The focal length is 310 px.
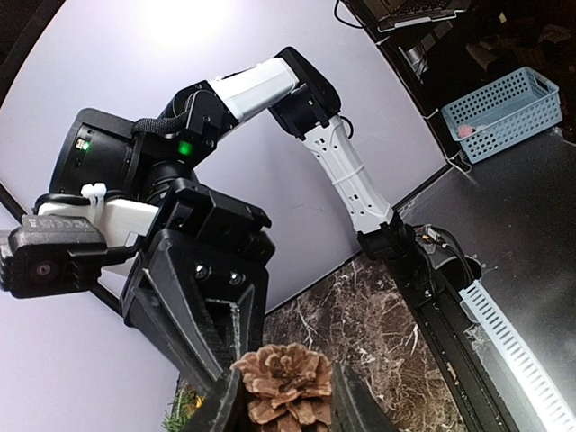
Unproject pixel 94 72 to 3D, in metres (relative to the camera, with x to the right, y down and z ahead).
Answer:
(-0.430, -0.334, 0.569)

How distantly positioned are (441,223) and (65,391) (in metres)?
0.964

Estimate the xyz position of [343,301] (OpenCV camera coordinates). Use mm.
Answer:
(137, 184, 645)

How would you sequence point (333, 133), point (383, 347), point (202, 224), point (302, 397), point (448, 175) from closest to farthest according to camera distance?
point (302, 397), point (202, 224), point (333, 133), point (383, 347), point (448, 175)

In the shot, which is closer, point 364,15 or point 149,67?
point 364,15

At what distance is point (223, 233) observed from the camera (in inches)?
6.58

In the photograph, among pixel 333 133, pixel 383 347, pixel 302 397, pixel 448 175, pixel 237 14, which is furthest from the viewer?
pixel 448 175

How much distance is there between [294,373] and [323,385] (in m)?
0.011

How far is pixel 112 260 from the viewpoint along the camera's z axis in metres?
0.149

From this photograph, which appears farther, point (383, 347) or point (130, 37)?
point (130, 37)

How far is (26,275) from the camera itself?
0.339 ft

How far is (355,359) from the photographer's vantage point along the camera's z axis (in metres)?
0.506

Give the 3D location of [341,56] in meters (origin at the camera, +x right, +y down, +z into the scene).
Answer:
(0.131, -0.343, 0.590)

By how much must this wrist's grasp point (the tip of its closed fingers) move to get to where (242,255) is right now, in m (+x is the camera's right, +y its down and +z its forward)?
(-0.024, -0.033, 0.079)

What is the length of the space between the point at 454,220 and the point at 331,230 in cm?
30.9

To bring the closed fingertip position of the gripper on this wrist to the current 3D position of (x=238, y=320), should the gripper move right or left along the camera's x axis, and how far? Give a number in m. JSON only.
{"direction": "left", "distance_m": 0.024}

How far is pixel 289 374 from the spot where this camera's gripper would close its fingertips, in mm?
2

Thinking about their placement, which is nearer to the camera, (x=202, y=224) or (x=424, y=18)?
(x=202, y=224)

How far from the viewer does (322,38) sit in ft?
1.876

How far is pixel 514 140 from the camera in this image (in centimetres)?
55.6

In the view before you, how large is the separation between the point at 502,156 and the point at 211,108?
663 mm

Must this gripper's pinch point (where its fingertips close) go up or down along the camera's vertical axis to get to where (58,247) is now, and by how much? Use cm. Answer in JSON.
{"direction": "up", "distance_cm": 4.1}

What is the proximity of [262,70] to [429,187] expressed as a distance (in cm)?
53.2

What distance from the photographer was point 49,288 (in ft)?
0.384

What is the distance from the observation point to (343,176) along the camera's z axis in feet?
1.542

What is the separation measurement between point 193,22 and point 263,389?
2.207ft

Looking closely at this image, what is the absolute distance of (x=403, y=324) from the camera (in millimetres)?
494
